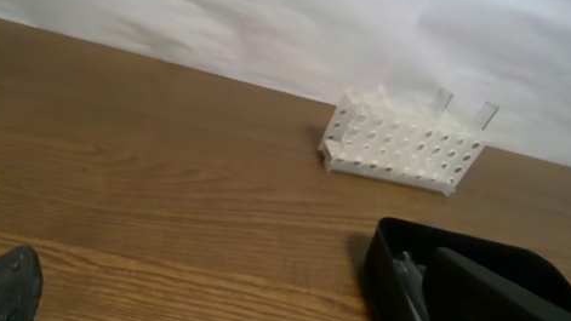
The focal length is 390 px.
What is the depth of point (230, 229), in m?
0.36
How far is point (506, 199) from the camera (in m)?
0.55
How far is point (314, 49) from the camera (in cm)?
61.9
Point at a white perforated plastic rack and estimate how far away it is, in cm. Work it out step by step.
Position in the image: (392, 142)
Opposite edges: (331, 118), (481, 149)
Span in the image = sqrt((481 - 331)^2 + (149 - 118)^2) = 153 px
True span: about 18.8 cm
Depth = focal length * true span / span in the image = 390 * 18.8 / 153 = 47.9 cm
